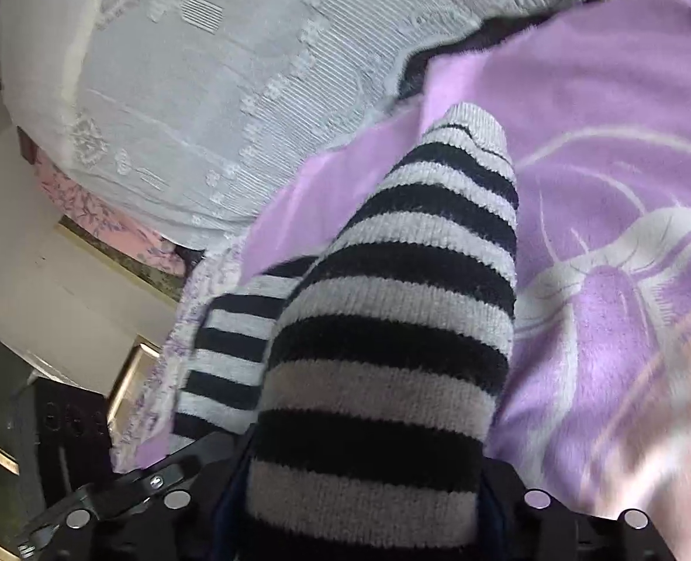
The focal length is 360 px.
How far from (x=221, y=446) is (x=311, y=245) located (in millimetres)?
239

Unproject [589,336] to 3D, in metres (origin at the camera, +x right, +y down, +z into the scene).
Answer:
(0.085, 0.016, 0.103)

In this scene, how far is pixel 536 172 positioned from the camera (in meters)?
0.174

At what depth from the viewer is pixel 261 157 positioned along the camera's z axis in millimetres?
650

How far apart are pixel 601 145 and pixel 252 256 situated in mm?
508

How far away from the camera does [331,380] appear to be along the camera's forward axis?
0.081 metres

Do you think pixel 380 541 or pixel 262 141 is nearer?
pixel 380 541

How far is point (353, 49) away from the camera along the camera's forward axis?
43.8cm

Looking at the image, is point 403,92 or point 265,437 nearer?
point 265,437

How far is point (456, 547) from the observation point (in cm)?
6.3

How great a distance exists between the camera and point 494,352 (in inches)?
3.27

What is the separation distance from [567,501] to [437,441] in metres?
0.053

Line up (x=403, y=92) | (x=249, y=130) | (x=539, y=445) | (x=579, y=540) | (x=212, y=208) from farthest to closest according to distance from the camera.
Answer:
(x=212, y=208), (x=249, y=130), (x=403, y=92), (x=539, y=445), (x=579, y=540)

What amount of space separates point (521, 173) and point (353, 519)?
0.194 meters

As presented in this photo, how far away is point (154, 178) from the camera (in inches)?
30.28

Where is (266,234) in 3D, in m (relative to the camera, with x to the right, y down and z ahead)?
(-0.112, -0.068, 0.504)

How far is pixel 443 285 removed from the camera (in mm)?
87
